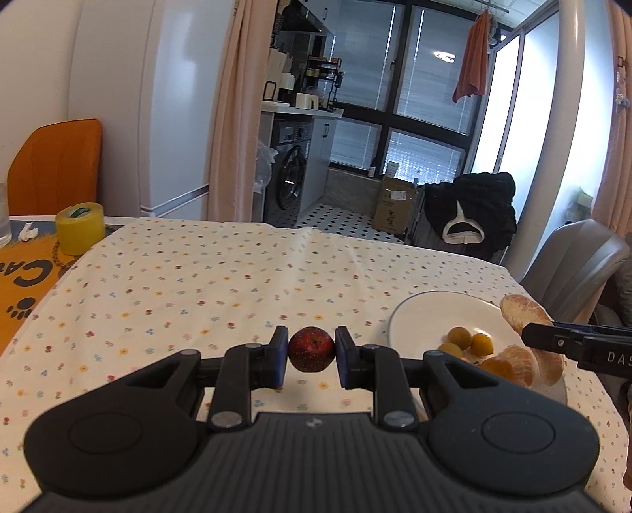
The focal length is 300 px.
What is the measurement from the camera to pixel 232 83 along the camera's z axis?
0.93 metres

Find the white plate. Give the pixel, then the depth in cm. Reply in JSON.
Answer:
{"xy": [427, 312], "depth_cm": 29.2}

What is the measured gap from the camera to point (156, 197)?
815 mm

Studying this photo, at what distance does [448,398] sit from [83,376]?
236 mm

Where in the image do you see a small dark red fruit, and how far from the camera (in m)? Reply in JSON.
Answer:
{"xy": [311, 354], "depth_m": 0.126}

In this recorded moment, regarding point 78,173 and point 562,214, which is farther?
point 562,214

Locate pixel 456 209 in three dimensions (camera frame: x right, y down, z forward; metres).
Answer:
(0.577, -0.219, 1.079)

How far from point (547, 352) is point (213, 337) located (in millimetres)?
278

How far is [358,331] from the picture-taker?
292mm

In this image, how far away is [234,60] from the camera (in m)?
0.87

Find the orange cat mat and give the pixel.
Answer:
[24,276]

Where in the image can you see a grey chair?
[581, 268]

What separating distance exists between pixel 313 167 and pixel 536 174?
1.66 meters

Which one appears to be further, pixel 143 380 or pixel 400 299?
pixel 400 299

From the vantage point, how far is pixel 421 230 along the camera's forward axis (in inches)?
48.05

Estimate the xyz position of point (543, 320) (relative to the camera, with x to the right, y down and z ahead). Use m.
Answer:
(0.182, 0.045, 0.178)

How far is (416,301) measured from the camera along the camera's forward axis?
28.9 centimetres

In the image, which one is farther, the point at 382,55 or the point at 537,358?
the point at 382,55

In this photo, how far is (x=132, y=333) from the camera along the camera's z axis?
0.23 meters

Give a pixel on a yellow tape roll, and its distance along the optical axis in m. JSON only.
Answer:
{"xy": [80, 228], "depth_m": 0.303}

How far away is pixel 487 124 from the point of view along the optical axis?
6.057ft

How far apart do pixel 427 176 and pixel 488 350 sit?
2633mm

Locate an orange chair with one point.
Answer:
[55, 166]
